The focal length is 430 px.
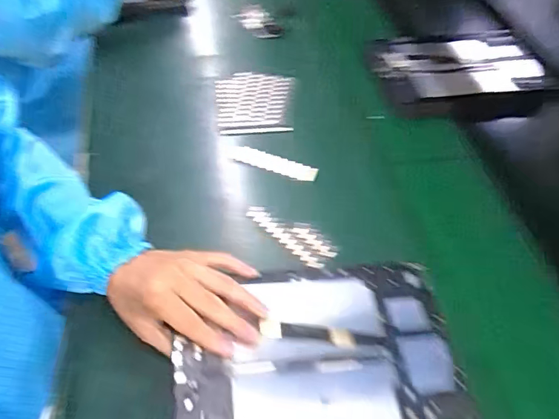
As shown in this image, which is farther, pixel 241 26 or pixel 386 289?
pixel 241 26

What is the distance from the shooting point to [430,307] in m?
0.408

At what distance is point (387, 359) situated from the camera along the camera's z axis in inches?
14.52

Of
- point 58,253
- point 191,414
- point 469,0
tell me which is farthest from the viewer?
point 469,0

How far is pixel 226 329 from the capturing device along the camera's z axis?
35.5 cm

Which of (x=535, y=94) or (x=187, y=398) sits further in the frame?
(x=535, y=94)

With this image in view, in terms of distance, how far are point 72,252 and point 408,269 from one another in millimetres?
314

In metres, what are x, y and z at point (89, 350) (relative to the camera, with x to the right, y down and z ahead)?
(-0.176, 0.130, 0.386)

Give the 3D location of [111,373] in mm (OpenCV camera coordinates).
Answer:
(-154, 150, 382)

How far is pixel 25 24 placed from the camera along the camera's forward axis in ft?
1.929

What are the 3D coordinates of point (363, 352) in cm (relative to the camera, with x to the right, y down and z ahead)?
(7.2, 12.2, 36.9)

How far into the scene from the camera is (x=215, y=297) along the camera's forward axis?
0.358 m

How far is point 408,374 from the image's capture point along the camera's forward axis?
14.31 inches

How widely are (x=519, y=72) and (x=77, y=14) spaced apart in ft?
2.155

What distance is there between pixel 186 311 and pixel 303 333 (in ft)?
0.337

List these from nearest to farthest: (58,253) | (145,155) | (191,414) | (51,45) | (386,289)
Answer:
(191,414)
(58,253)
(386,289)
(145,155)
(51,45)

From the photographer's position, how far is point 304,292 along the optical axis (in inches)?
15.74

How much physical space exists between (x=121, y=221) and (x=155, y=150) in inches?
7.65

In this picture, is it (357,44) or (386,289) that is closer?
(386,289)

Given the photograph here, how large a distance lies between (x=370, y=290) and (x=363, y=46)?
44.8 centimetres

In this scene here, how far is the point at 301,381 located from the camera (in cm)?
35.0

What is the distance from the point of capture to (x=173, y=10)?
0.733 m

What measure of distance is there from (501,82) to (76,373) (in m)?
0.660
